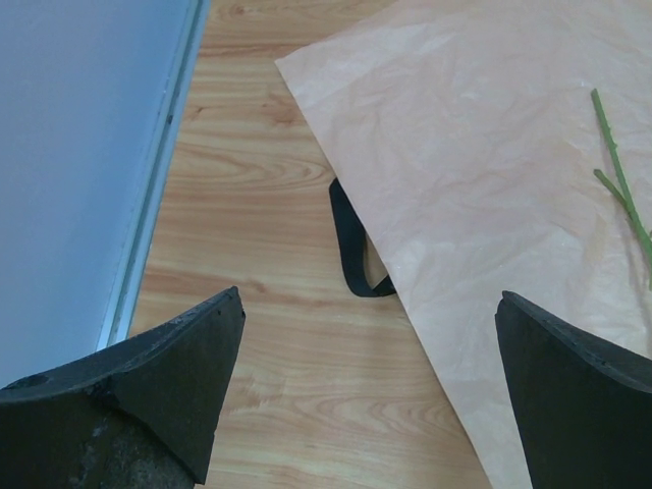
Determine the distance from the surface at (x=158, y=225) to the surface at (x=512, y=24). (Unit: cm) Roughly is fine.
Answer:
39 cm
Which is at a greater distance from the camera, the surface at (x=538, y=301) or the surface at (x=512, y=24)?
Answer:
The surface at (x=512, y=24)
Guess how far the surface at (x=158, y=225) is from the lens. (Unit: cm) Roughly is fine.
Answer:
43 cm
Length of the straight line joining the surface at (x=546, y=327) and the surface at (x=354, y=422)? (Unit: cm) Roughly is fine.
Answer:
27 cm
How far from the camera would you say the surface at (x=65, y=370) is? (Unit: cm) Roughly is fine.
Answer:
9 cm
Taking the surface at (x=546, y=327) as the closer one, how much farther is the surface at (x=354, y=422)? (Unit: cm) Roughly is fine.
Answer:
24 cm
